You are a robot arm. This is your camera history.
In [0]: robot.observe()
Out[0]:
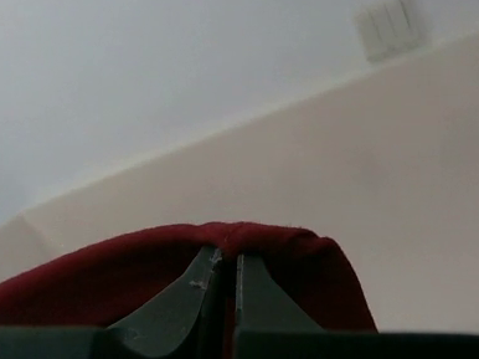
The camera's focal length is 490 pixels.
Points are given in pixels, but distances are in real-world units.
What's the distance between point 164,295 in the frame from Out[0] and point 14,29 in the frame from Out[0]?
around 93.6 centimetres
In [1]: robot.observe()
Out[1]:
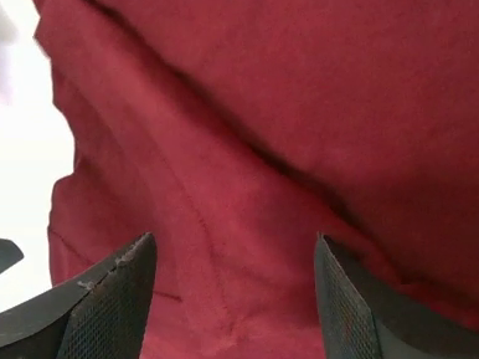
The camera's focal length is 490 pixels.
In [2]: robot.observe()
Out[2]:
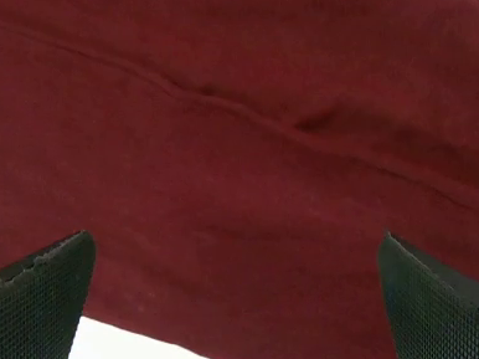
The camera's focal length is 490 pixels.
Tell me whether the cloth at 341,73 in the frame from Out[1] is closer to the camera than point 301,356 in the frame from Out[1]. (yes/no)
yes
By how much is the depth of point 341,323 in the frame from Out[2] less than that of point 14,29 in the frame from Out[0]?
65.8 centimetres
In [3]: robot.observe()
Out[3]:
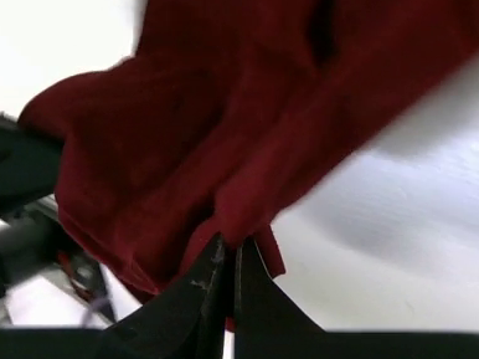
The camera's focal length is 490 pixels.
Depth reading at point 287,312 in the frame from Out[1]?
around 16.8 centimetres
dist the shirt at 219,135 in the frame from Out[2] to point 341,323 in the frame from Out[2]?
around 10.8 centimetres
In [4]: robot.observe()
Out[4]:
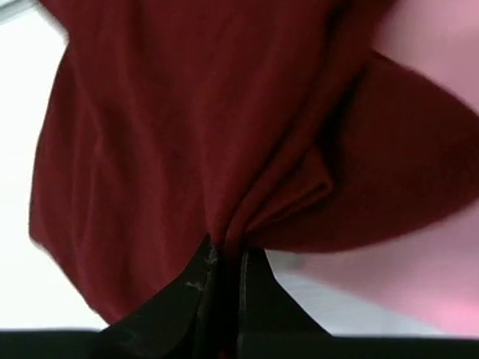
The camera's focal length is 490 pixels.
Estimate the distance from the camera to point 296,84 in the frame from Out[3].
around 19.9 centimetres
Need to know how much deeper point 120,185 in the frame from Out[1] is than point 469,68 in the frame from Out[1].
around 12.1 centimetres
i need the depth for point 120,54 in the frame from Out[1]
around 20.8 centimetres
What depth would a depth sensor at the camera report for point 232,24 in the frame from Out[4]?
around 18.1 centimetres
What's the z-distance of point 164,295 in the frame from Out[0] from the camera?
around 9.7 centimetres
